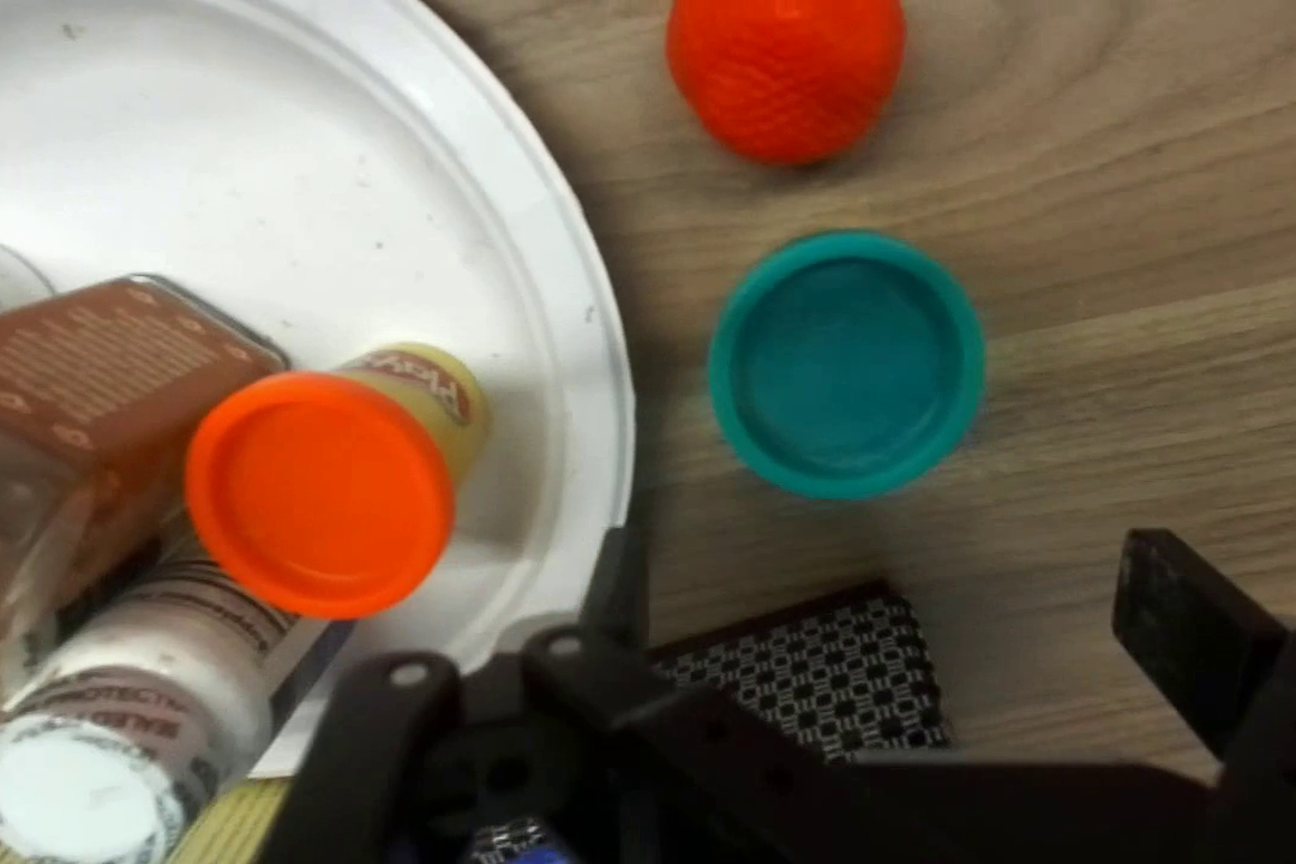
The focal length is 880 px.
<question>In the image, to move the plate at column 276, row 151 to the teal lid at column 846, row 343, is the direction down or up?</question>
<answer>Down.</answer>
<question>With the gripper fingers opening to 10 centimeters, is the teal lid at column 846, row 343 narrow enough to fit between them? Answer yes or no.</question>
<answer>Yes.</answer>
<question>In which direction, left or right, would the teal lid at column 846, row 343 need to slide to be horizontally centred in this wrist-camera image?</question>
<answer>Left.</answer>
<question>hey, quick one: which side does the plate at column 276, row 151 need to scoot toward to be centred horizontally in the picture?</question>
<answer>Right.</answer>
